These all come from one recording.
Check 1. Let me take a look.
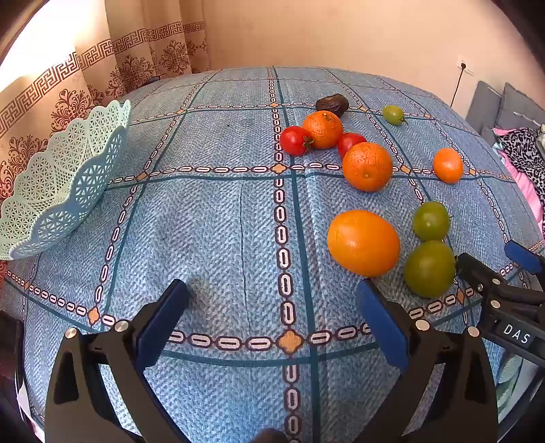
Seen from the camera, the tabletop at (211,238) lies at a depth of 5.2 inches.
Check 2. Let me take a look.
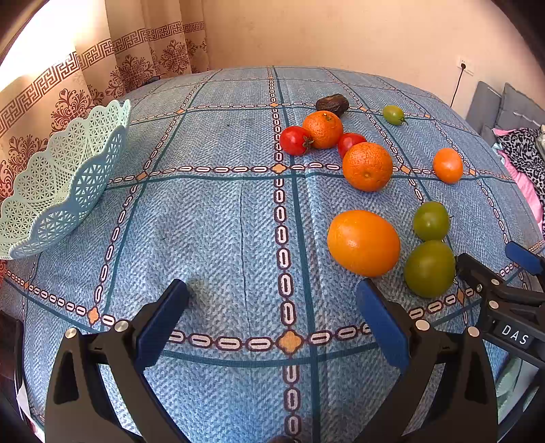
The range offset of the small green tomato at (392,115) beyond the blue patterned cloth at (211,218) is 2.7 inches.
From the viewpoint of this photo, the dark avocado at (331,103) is 8.1 inches away.
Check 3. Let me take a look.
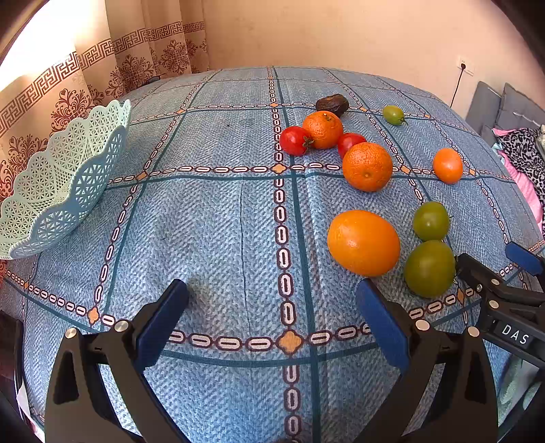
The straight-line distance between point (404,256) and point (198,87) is 14.6 inches.
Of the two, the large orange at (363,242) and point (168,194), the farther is point (168,194).
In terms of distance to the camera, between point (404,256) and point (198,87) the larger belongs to point (198,87).
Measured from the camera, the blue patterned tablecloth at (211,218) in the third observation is 5.5 inches away.
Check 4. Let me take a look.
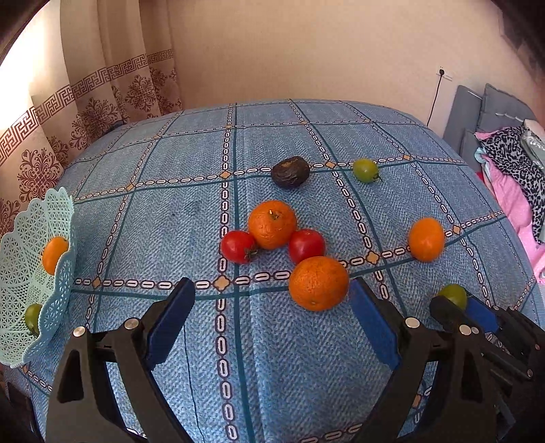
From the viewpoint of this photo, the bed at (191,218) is 7.5 inches away.
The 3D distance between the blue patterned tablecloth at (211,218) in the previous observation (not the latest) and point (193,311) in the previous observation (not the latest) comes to 2.5 inches.
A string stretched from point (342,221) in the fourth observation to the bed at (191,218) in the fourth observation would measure 5.6 inches.
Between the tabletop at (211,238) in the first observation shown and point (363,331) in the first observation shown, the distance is 4.2 inches.
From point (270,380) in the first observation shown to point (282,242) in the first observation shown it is 3.2 inches.
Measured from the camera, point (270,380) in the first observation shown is 3.2 inches away.
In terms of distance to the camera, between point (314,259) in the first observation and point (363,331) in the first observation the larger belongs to point (314,259) in the first observation.
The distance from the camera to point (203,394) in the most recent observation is 3.8 inches.
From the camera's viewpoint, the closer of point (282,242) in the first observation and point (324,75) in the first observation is point (282,242) in the first observation.
